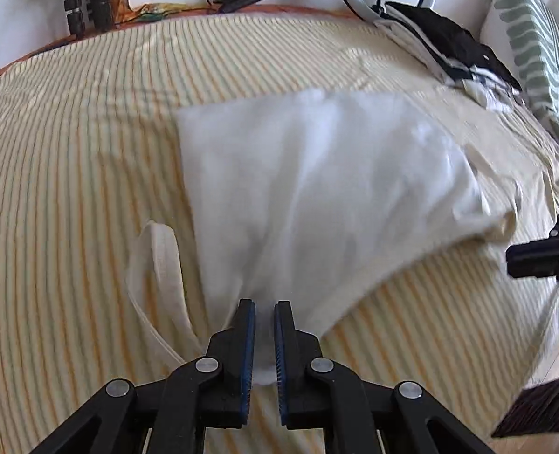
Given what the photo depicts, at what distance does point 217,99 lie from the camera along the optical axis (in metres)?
0.215

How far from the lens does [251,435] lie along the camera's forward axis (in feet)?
0.337

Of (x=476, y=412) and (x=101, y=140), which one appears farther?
(x=101, y=140)

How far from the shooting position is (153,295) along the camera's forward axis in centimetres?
12.4

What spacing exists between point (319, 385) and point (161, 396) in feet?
0.142

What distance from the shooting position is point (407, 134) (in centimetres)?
19.6

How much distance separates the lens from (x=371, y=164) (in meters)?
0.170

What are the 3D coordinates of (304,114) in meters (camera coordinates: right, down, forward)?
(0.018, -0.076, 0.182)

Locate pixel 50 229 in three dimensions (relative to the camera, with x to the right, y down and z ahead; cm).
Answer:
(-14.1, 0.0, 13.5)

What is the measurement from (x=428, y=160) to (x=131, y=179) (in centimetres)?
20.2

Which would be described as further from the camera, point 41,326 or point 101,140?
point 101,140

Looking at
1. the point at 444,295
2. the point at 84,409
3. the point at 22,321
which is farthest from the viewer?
the point at 444,295

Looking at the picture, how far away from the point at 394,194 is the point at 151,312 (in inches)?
5.80

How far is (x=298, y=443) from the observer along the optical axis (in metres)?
0.103

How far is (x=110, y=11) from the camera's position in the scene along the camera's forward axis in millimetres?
284

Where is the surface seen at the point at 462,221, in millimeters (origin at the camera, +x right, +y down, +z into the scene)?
(123, -4, 164)

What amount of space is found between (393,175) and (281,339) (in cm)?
12.7

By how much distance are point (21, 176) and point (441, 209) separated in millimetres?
305

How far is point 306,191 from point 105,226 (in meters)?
0.115

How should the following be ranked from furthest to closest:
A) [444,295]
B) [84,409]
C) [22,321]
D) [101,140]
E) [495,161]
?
[495,161] > [101,140] > [444,295] > [22,321] > [84,409]

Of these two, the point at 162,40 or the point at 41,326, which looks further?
the point at 162,40

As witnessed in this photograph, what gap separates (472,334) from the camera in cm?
14.2

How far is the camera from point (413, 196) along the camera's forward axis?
163mm
